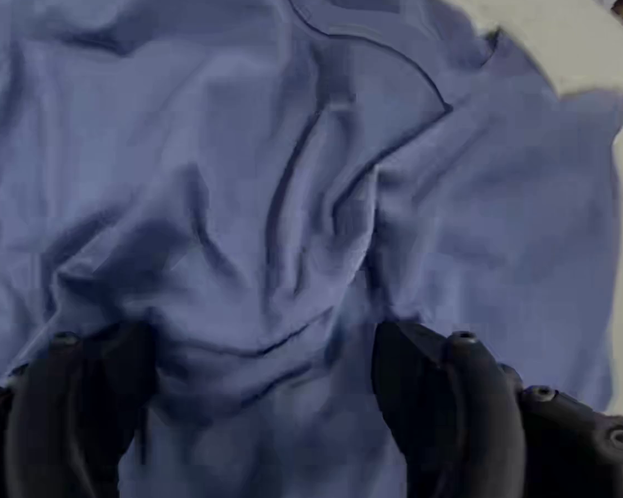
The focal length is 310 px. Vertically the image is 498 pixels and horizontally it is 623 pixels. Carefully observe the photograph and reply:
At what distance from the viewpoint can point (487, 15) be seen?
0.17 m

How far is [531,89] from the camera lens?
0.16 metres

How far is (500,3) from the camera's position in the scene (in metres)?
0.19

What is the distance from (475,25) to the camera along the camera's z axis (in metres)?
0.16
